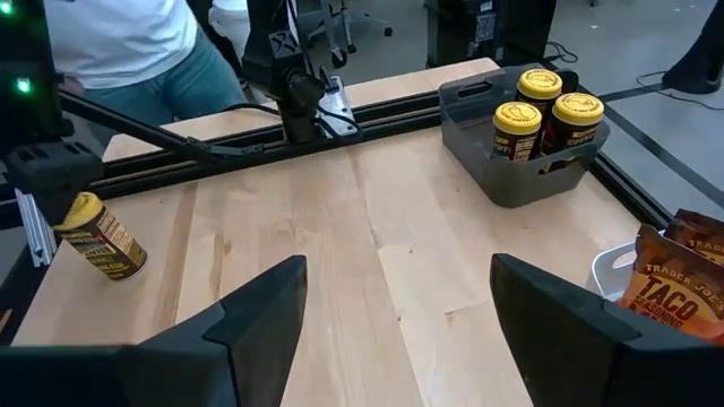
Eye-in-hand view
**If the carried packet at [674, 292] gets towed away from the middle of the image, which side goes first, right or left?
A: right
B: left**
A

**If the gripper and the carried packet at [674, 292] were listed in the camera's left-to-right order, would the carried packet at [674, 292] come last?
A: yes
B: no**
A

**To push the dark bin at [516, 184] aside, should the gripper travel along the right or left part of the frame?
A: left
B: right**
B

